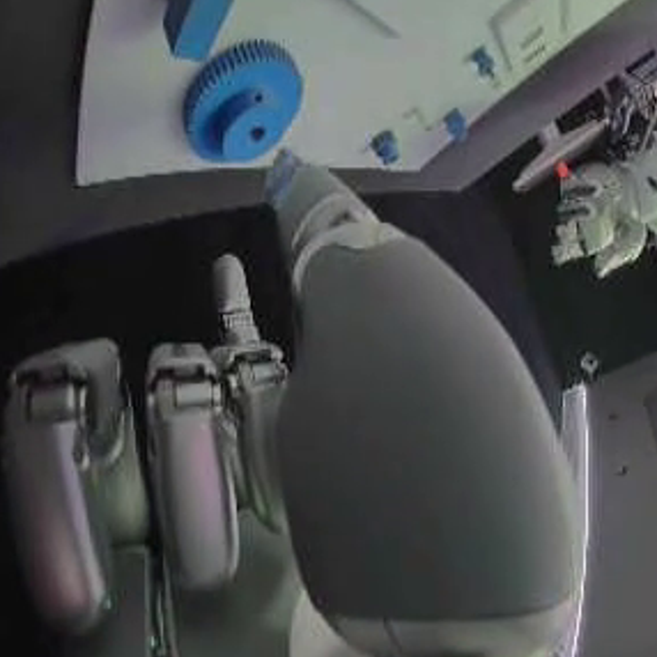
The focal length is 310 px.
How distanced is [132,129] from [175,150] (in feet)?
0.10

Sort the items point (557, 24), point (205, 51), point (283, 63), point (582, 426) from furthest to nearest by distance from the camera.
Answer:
1. point (582, 426)
2. point (557, 24)
3. point (283, 63)
4. point (205, 51)

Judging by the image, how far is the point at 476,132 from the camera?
378 millimetres

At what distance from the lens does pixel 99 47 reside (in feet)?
0.24

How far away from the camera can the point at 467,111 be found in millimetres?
292

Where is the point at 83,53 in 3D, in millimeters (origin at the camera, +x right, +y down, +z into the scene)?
(-90, -81, 75)

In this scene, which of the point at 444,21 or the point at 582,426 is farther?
the point at 582,426

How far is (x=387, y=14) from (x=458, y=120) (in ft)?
0.60

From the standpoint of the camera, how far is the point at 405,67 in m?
0.18

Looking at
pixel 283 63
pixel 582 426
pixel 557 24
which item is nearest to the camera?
pixel 283 63

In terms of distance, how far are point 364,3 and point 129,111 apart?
0.11 metres

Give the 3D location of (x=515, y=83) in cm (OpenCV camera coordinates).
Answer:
(21.7, -22.3, 27.6)

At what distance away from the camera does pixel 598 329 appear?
6.967 ft

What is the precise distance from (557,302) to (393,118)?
2878 mm

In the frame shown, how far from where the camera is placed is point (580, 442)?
179.0 centimetres

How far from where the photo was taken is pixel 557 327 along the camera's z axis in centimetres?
236.3

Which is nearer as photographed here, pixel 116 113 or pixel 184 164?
pixel 116 113

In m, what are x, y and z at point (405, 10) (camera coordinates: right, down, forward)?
(0.041, -0.132, 0.126)

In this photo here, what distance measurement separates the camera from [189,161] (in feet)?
0.54

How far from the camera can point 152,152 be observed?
0.453ft

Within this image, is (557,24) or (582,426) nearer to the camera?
(557,24)

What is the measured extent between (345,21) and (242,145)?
2.81 inches
